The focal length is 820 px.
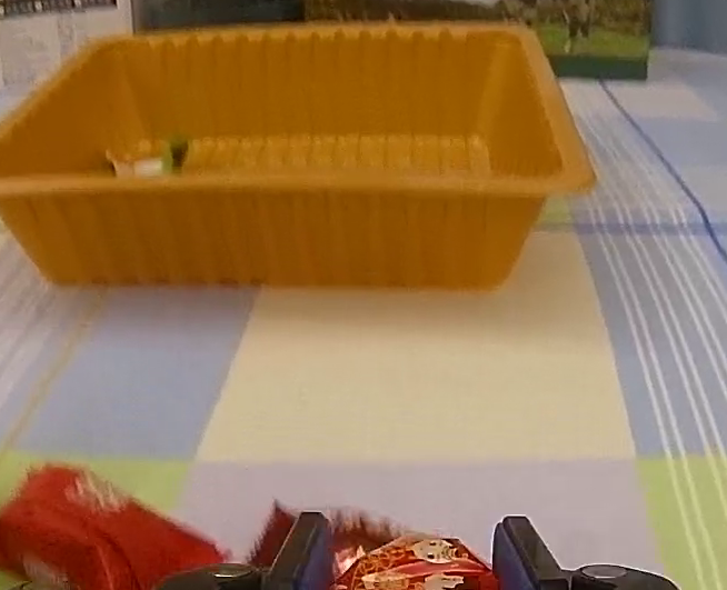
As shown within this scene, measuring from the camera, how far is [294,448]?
27.8 cm

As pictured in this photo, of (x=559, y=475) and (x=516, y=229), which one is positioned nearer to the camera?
(x=559, y=475)

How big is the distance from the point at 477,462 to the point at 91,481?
0.125 meters

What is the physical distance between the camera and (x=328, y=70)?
1.593 feet

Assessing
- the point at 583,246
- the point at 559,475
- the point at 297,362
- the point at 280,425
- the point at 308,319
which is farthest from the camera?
the point at 583,246

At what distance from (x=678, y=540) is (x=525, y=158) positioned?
21.3cm

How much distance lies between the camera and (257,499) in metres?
0.258

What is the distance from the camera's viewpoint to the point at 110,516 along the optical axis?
20.3 centimetres

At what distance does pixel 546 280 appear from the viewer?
1.215ft

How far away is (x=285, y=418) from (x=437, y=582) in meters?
0.168

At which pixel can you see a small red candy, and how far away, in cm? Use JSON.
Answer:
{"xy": [416, 582], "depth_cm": 12.8}

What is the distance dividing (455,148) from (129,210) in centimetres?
22.1

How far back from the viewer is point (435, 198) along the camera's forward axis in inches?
12.58

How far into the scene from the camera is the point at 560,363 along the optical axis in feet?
1.032

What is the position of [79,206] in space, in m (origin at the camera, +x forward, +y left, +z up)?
(0.335, 0.119, 0.038)

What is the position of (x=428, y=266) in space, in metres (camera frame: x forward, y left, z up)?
(0.351, -0.027, 0.012)

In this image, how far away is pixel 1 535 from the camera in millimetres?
196

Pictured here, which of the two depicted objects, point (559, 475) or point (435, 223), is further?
point (435, 223)
